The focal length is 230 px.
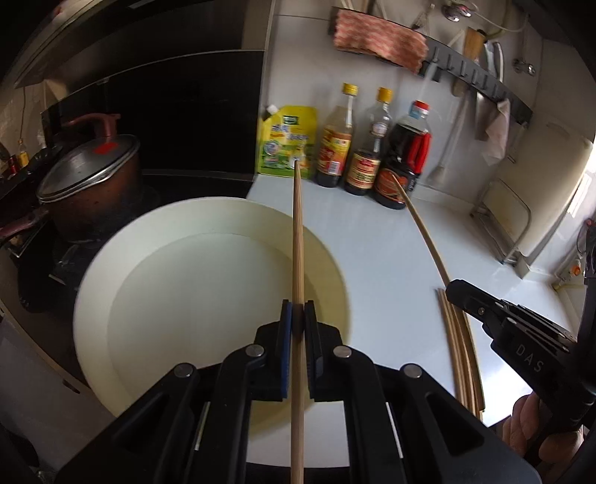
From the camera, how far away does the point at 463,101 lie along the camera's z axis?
36.7 cm

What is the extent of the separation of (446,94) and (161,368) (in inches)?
29.05

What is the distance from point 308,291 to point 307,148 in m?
0.366

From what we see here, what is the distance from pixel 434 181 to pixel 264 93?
494 millimetres

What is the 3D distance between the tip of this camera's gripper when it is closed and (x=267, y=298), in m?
0.138

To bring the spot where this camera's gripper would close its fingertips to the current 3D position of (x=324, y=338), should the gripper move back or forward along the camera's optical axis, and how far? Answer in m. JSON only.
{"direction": "back", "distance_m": 0.044}

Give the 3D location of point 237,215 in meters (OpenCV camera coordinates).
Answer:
(-0.084, -0.048, 0.308)

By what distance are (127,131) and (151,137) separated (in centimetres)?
8.8

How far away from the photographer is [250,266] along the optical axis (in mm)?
291

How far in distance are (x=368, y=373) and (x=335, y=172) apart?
481 mm

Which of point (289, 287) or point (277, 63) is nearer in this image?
point (289, 287)

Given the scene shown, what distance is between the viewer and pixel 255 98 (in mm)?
377

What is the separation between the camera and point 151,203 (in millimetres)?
321

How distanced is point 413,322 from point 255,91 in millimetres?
493

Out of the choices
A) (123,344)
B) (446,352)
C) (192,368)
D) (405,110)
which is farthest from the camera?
(405,110)

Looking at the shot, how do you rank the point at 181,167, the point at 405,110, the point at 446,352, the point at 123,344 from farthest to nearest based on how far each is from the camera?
the point at 181,167, the point at 405,110, the point at 446,352, the point at 123,344

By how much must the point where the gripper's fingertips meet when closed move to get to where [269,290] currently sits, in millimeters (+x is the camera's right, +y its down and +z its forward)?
(-33, 14, 140)

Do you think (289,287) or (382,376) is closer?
(382,376)

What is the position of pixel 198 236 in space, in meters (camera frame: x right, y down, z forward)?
(-0.144, -0.019, 0.311)

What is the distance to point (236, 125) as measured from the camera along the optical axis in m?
0.418

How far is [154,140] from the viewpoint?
43.3 centimetres

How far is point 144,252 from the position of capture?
266mm

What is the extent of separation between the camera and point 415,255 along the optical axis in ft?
1.295

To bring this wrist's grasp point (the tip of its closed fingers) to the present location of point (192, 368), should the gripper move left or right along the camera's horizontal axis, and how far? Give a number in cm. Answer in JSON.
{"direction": "left", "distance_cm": 3.6}

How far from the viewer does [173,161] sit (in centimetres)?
47.6

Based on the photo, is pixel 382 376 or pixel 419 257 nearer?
pixel 382 376

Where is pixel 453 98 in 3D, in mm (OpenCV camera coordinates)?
(391, -379, 376)
